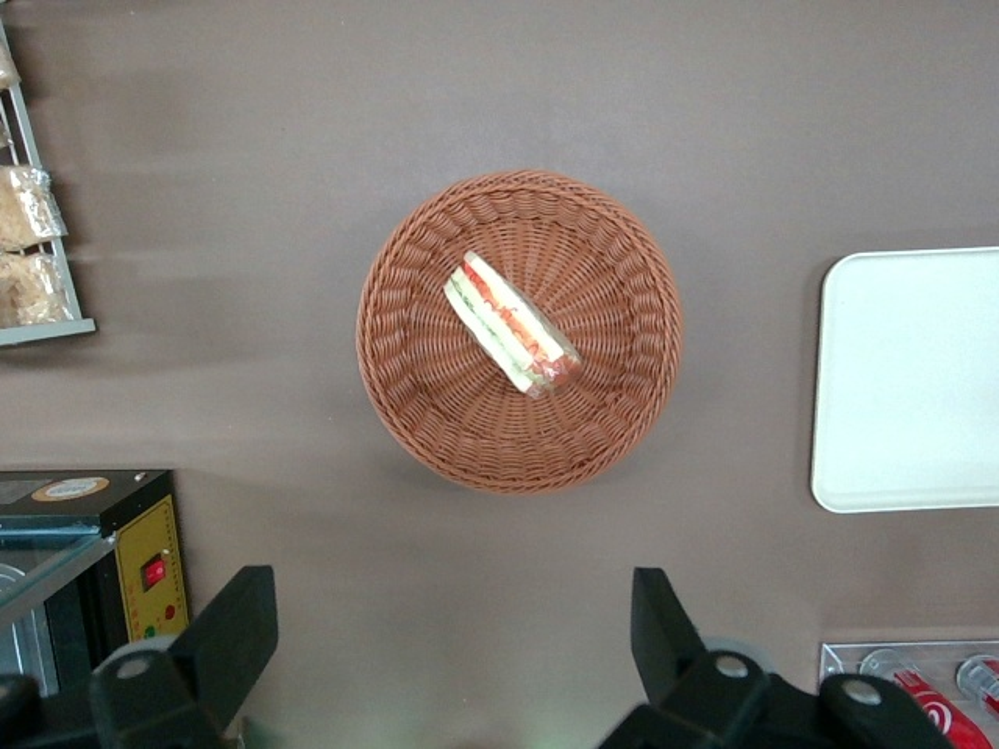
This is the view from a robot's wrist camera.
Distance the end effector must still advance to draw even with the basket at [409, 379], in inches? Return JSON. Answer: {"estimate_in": 17.0}
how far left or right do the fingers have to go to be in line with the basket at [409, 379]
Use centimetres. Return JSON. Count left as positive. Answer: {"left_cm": 7.7}
